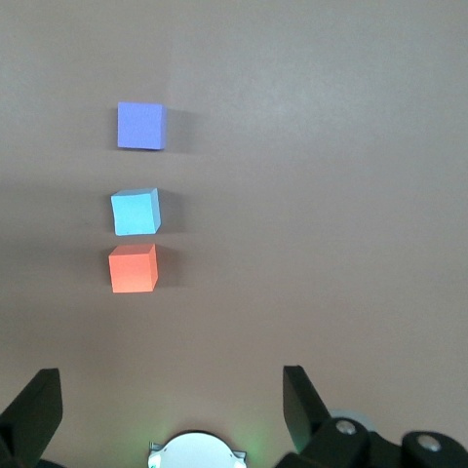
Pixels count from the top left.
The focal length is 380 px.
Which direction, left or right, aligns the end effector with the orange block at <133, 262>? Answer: Left.
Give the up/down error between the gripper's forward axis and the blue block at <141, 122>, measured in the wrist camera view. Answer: 6.8 inches up.
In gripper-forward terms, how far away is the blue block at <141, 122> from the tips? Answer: Roughly 14.7 inches.
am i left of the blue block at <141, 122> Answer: No.
